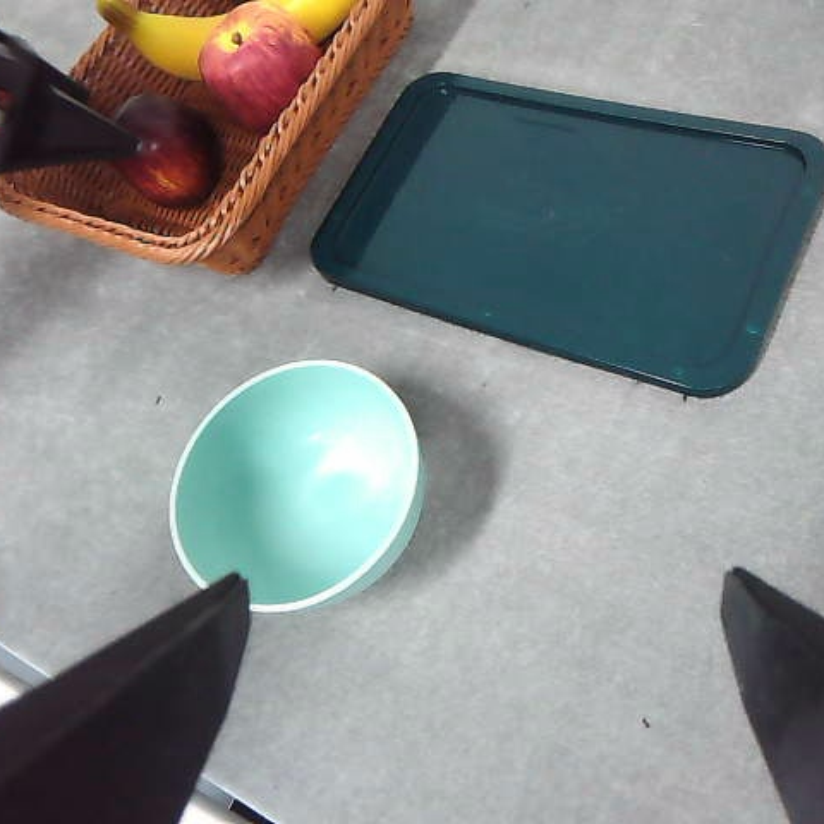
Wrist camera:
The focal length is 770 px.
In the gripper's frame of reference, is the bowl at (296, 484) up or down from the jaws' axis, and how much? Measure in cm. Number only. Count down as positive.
11

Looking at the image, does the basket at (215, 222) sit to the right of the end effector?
No.

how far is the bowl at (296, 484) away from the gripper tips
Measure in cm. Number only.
30

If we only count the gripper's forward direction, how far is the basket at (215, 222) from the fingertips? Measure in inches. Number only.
13

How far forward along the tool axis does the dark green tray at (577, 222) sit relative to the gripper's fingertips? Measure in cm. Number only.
34

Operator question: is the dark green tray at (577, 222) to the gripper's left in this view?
No.

